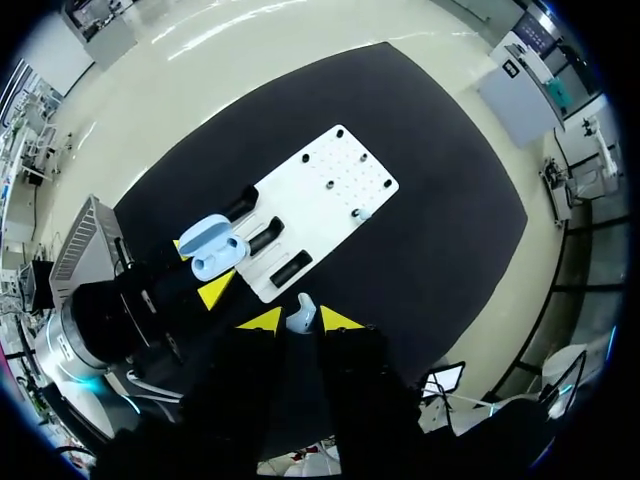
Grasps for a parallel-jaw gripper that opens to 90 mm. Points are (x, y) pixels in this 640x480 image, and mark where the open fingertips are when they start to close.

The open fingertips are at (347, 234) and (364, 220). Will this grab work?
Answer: No

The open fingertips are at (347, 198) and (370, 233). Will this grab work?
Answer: Yes

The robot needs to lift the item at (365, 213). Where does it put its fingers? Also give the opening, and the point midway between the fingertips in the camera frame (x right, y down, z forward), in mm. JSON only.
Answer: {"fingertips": [[351, 223], [366, 208]], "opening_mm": 35, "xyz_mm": [79, -28, 319]}

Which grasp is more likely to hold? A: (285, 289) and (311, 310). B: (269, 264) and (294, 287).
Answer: B

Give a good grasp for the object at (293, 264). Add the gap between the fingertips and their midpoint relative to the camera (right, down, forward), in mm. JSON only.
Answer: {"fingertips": [[282, 257], [300, 279]], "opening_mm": 43, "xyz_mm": [-25, 52, 311]}

